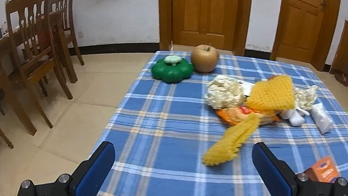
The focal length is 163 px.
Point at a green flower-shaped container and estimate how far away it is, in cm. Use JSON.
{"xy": [171, 70], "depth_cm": 34.5}
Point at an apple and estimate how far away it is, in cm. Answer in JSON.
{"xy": [204, 58], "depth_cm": 36.0}
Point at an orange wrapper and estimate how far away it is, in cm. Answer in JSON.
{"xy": [235, 115], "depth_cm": 24.6}
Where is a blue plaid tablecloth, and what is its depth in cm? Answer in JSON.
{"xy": [165, 133], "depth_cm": 23.9}
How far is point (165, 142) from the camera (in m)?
0.225
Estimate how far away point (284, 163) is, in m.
0.074
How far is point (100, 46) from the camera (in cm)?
187.0
